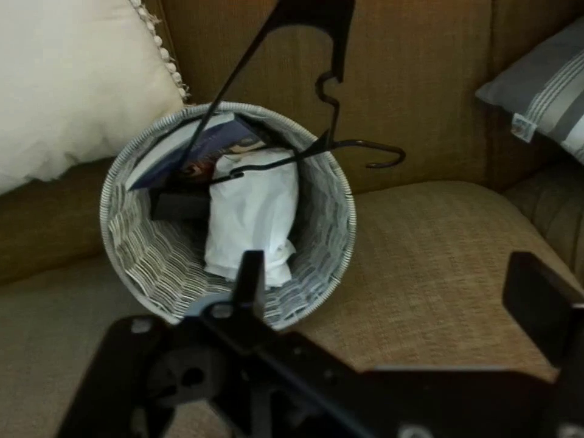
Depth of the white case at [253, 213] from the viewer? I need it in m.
0.600
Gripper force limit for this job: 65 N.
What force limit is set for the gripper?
65 N
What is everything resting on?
It is resting on a brown fabric couch.
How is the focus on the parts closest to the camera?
The black parts closest to the camera look blurry.
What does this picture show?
A round woven basket holding a white plastic-looking package, a blue booklet and a dark item, with black hangers over it, sits on a brown couch with cushions while black gripper parts fill the bottom of the view.
